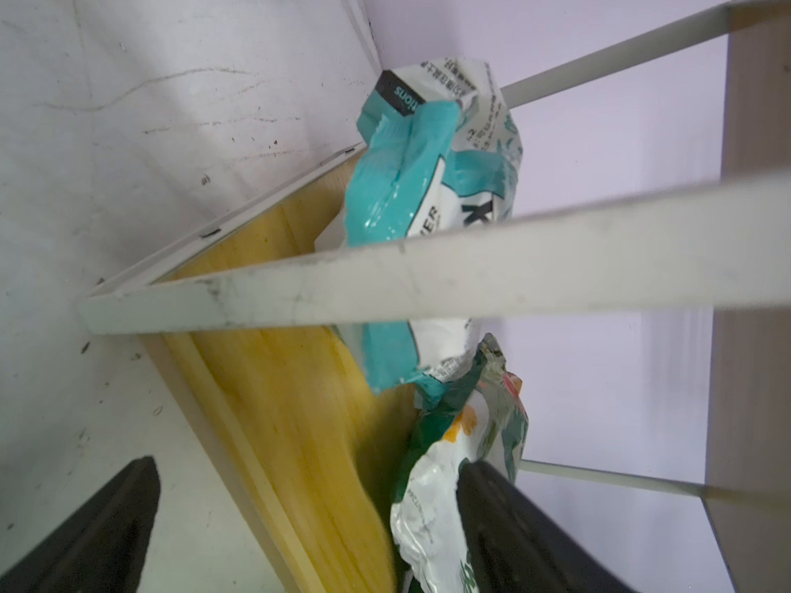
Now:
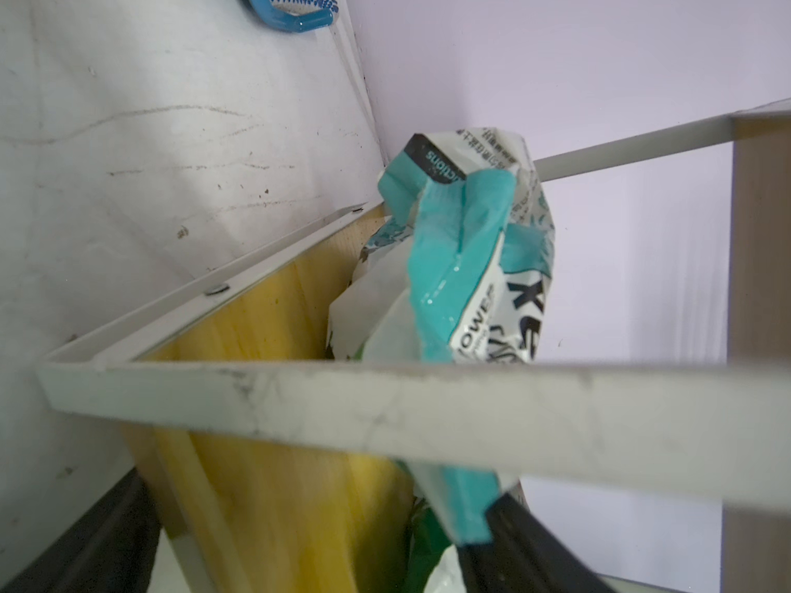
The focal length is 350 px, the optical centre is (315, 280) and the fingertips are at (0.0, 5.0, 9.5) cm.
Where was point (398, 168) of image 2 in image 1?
[371, 107]
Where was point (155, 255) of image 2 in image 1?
[184, 199]
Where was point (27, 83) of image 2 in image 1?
[77, 62]
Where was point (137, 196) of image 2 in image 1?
[167, 150]
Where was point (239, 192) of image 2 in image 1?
[250, 144]
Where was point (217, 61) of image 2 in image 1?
[224, 24]
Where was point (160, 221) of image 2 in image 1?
[186, 170]
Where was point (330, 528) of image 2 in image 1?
[330, 428]
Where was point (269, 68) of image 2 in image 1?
[272, 25]
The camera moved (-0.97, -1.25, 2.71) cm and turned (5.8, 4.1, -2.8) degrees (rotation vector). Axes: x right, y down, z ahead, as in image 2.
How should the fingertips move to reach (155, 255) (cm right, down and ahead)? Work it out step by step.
In image 1: (184, 199)
Lens distortion: small, but non-square pixels can throw off triangulation
Estimated depth ≈ 12.3 cm
Right of the camera = (x - centre x) * depth / focal length = (155 - 315) * 12.3 / 350 = -5.6 cm
Down from the camera = (y - centre y) * depth / focal length = (255 - 280) * 12.3 / 350 = -0.9 cm
Offset = (right, down, depth) - fingertips = (-5.6, -0.9, 12.3) - (0.0, 5.0, 9.5) = (-5.6, -5.9, 2.8) cm
Between the fingers? no
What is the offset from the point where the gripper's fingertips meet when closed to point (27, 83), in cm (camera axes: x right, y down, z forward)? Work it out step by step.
In image 1: (77, 62)
Lens distortion: small
With the camera's turn undone = (77, 62) rotated by (-5.8, -4.1, 2.8) degrees = (64, 87)
Shift in x = 64 - 27 = 37 px
Pixels from centre = 64 - 315 = -251 px
Depth = (focal length * move right - pixels from centre * move ahead) / shift = (350 * (-0.97) - (-251) * 2.71) / 37 = (-339.5 - (-680.21)) / 37 = 340.71 / 37 = 9.2 cm
Right of the camera ≈ -7.6 cm
Down from the camera ≈ -4.9 cm
Offset = (right, down, depth) - fingertips = (-7.6, -4.9, 9.2) - (0.0, 5.0, 9.5) = (-7.6, -9.9, -0.3) cm
Between the fingers? no
